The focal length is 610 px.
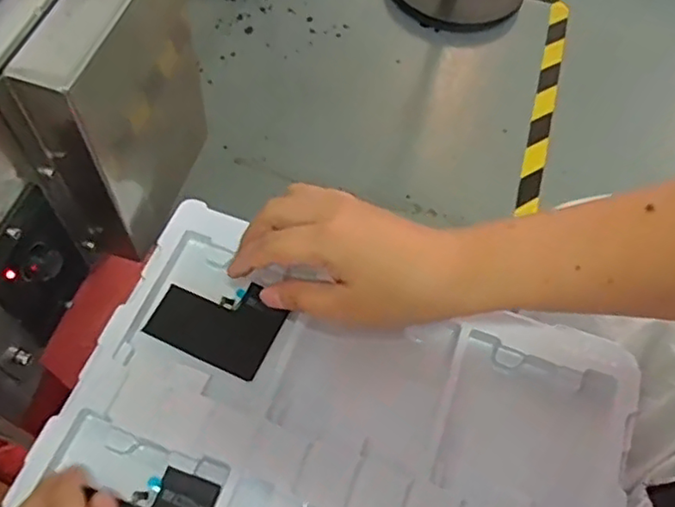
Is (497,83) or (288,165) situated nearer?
(288,165)

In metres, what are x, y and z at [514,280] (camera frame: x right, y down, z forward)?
(0.093, 0.014, 0.320)

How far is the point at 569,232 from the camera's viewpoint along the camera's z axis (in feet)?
1.037

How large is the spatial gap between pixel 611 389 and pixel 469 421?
90 mm

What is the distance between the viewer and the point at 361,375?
376 millimetres

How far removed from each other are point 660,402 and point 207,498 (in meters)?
0.304

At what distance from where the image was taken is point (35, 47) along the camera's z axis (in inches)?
11.25

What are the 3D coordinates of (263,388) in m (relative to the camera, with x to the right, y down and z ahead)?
(-0.044, 0.081, 0.365)

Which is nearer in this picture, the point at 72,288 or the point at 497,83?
the point at 72,288

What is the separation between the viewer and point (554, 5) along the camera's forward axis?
1476 mm

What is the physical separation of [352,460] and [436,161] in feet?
3.136

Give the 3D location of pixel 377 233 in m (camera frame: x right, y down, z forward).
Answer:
(0.021, -0.011, 0.326)

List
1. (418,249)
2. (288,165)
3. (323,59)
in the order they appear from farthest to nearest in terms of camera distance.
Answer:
(323,59) → (288,165) → (418,249)

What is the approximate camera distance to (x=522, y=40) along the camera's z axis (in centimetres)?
142.7

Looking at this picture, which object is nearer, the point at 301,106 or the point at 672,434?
the point at 672,434

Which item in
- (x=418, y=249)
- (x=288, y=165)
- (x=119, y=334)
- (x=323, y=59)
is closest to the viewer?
(x=418, y=249)

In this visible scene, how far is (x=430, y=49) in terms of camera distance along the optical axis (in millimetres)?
1379

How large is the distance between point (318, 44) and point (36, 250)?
113.5cm

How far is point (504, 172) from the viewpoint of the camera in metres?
1.224

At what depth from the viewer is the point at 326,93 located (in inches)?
51.16

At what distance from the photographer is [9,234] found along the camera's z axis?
1.028 ft

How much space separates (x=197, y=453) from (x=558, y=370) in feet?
0.734

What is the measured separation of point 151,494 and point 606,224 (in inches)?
11.14
